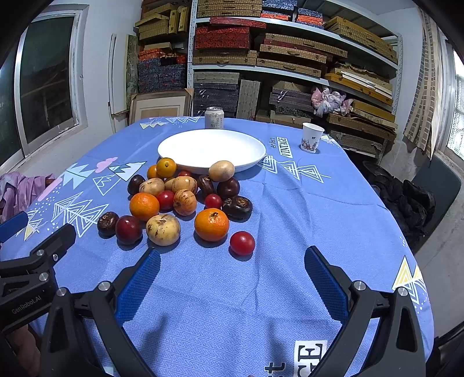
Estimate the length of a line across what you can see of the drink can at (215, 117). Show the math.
Actual span ≈ 6.5 cm
Opposite edges: (204, 117), (224, 117)
Span in the image = 224 - 204 = 20 px
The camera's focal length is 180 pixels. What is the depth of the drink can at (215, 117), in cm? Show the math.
Distance = focal length · actual span / span in the image = 180 · 6.5 / 20 = 58.5 cm
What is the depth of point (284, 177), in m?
0.374
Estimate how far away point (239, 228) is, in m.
0.262
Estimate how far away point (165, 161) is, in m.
0.295
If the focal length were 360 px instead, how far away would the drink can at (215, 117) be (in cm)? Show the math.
Distance = focal length · actual span / span in the image = 360 · 6.5 / 20 = 117.0 cm
